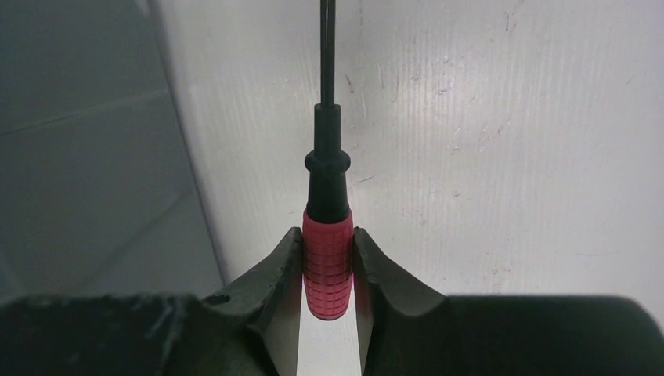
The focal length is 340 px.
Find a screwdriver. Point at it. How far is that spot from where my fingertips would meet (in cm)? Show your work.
Where the fingertips would meet: at (329, 231), depth ~ 14.9 cm
Screwdriver: at (326, 267), depth ~ 13.7 cm
Forward = object depth - fingertip depth = 13.7 - 14.9 = -1.2 cm
Right of the fingertips ~ -0.1 cm
Down from the fingertips ~ 1.3 cm
Total distance = sqrt(forward**2 + right**2 + down**2) = sqrt((-1.2)**2 + (-0.1)**2 + 1.3**2) = 1.8 cm
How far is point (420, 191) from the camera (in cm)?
24.9
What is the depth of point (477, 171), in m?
0.239
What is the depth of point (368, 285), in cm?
8.3
